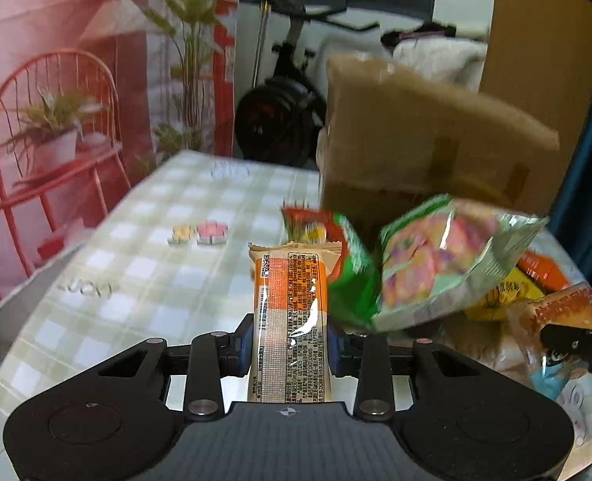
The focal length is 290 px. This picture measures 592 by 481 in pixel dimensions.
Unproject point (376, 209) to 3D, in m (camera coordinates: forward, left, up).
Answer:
(0.348, -0.099, 0.039)

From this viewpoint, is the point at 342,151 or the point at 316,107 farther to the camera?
the point at 316,107

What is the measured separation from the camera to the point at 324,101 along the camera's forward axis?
1.173 m

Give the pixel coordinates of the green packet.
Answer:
(431, 261)

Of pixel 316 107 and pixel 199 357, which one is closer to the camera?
pixel 199 357

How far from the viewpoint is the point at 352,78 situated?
0.847ft

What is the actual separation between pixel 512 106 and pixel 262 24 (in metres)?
1.407

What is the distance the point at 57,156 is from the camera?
0.576 metres

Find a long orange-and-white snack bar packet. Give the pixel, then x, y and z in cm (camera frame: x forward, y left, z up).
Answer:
(290, 292), at (13.6, 0.2, -2.5)

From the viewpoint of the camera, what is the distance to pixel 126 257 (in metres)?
0.324

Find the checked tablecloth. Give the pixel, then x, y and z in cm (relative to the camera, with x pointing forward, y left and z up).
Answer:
[138, 269], at (31.0, 18.7, -3.4)

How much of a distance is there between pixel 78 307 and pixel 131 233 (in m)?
0.138

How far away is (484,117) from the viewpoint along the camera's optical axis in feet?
0.832

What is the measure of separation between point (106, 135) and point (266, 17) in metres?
1.197

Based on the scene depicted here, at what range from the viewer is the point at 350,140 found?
29.9cm

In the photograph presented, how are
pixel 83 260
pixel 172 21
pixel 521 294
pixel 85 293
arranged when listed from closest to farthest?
pixel 521 294, pixel 85 293, pixel 83 260, pixel 172 21

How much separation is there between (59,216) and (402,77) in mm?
908

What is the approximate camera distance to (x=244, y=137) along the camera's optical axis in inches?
57.81

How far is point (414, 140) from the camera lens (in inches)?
11.30

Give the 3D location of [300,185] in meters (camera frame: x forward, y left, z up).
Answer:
(0.506, -0.008, 0.097)
